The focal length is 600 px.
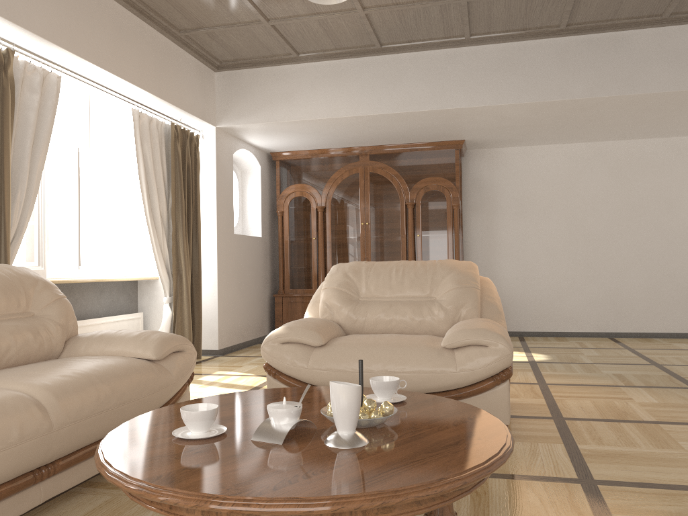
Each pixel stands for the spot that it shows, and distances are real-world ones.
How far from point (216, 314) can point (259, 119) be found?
198 cm

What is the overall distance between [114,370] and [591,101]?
4638 millimetres

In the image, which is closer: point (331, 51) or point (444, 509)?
point (444, 509)

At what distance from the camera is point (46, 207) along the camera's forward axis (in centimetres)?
459

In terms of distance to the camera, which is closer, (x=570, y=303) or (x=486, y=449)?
(x=486, y=449)

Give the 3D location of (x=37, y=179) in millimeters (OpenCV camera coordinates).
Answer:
(-1973, -505, 3842)

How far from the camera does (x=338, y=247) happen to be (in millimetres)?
7167

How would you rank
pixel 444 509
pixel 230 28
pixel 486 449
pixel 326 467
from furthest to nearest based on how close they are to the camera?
pixel 230 28
pixel 444 509
pixel 486 449
pixel 326 467

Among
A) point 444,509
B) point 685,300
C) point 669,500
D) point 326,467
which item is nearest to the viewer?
point 326,467

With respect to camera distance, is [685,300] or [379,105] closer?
[379,105]

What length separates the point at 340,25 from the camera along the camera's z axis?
5.03 metres

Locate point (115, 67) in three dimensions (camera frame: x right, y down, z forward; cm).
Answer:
(-168, -140, 439)

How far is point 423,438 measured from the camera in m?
1.59

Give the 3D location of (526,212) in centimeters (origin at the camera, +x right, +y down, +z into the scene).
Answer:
(220, -55, 720)

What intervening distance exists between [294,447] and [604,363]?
14.3 feet

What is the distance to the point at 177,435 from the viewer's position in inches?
64.5

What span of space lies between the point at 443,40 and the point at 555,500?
4.27 metres

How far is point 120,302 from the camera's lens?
589 centimetres

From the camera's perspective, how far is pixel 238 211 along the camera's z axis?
7072mm

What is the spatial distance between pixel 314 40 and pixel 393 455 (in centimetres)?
460

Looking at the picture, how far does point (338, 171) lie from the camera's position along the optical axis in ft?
23.5

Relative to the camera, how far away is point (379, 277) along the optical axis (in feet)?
12.1

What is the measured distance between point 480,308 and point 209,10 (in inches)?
124
